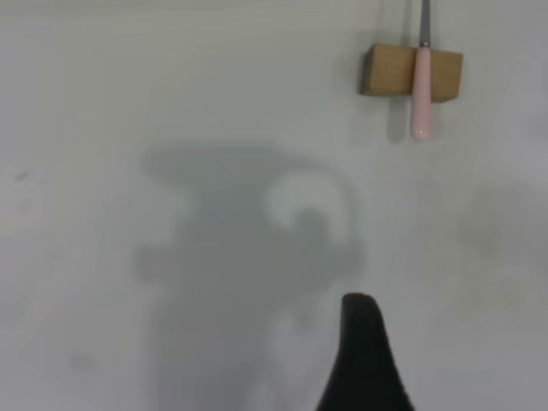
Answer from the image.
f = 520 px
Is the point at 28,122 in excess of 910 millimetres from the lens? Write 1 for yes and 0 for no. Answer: 0
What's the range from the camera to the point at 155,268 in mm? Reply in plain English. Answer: The estimated depth of the point at 155,268 from the camera is 391 millimetres.
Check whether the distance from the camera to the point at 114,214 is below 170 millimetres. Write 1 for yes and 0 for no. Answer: 0
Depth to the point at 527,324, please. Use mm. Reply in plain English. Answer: The distance between the lens and the point at 527,324 is 407 millimetres.
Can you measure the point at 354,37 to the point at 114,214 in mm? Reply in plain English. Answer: The distance from the point at 354,37 to the point at 114,214 is 223 millimetres.
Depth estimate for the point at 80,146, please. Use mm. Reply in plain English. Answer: The depth of the point at 80,146 is 387 millimetres.
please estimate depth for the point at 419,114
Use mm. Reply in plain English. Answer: The z-distance from the camera to the point at 419,114 is 364 millimetres.
